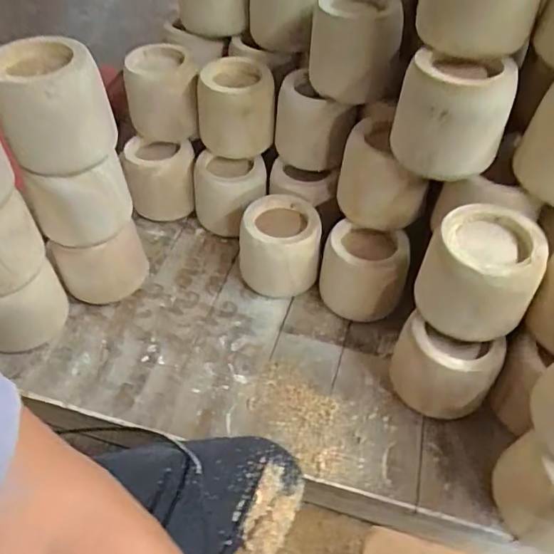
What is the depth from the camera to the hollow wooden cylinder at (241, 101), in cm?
94.8
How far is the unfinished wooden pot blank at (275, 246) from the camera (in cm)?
87.9
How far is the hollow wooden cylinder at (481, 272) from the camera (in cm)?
63.5
